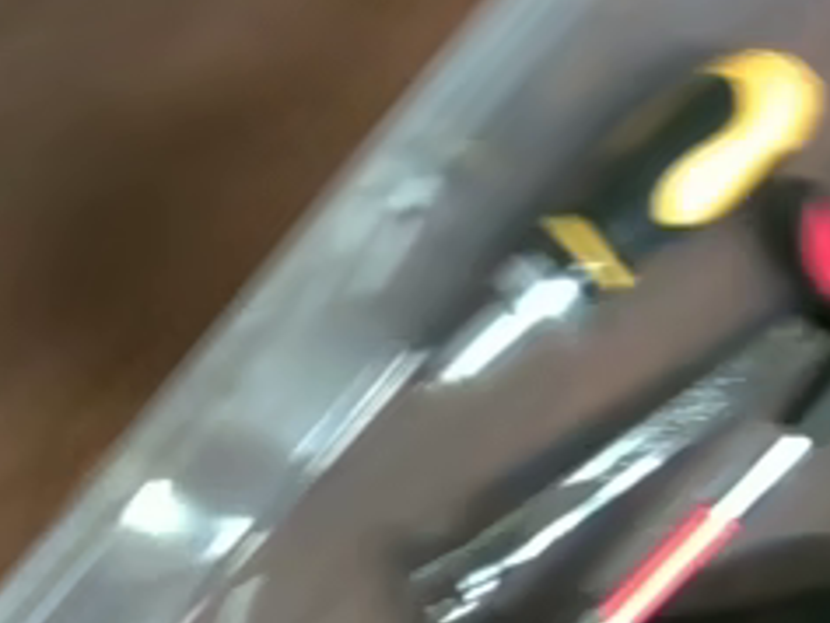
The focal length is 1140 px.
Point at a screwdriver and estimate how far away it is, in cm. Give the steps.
Location: (688, 155)
Opposite edges: (456, 333), (808, 67)
Span in pixels = √((808 − 456)² + (333 − 67)²) = 441 px
Real span ≈ 10.7 cm
Distance from the camera = focal length × real span ÷ span in pixels = 1140 × 10.7 ÷ 441 = 27.7 cm
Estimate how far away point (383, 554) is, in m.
0.31
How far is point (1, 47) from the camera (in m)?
0.36
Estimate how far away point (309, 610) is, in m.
0.31
